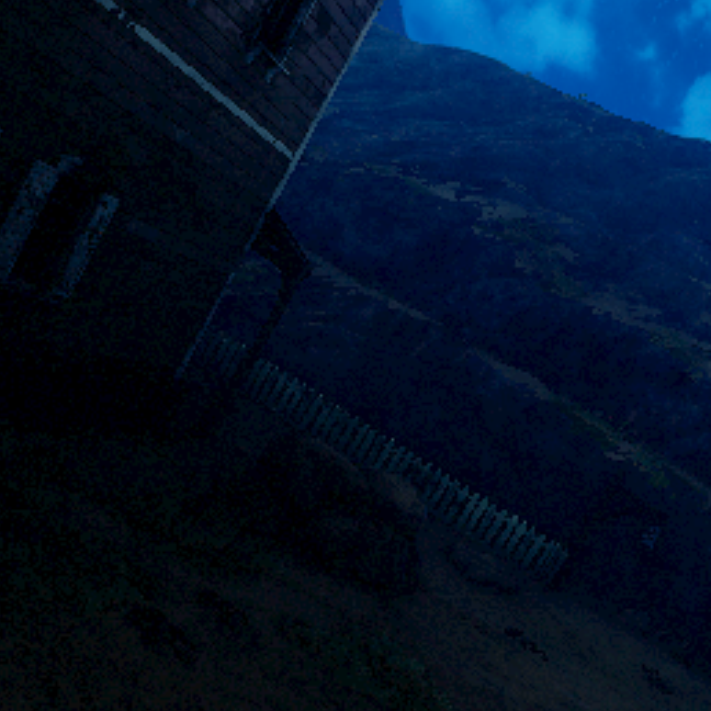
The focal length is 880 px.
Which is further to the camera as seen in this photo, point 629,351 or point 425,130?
point 425,130

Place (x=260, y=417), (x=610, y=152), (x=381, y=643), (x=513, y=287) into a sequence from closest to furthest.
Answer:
(x=381, y=643)
(x=260, y=417)
(x=513, y=287)
(x=610, y=152)

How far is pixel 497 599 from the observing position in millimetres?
16028

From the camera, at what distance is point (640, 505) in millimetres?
17427

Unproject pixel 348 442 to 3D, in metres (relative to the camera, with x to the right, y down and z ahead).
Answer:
(-0.06, 2.23, 21.91)

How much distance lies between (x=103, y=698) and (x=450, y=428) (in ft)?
53.8

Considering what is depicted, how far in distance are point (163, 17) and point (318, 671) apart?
7501 millimetres

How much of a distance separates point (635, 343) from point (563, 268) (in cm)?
655

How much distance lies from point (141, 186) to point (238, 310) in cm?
1393

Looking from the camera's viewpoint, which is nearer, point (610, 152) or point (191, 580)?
point (191, 580)

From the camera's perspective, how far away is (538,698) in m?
11.9

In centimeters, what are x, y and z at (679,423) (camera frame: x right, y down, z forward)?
(967, 203, 2514)

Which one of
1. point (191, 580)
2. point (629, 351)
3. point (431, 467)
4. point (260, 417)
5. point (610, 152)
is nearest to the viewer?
point (191, 580)

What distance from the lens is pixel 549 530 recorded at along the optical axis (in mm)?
20605

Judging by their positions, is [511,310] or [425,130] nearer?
[511,310]

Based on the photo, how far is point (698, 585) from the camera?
2033 cm

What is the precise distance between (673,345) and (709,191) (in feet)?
71.6

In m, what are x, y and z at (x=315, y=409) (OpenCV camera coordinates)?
(-0.81, 1.32, 20.61)

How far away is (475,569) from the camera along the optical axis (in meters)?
16.8

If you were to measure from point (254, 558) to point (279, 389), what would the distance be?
9941mm

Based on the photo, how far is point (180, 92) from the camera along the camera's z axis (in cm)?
1157

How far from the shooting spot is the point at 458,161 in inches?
1718

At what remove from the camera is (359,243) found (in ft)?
112
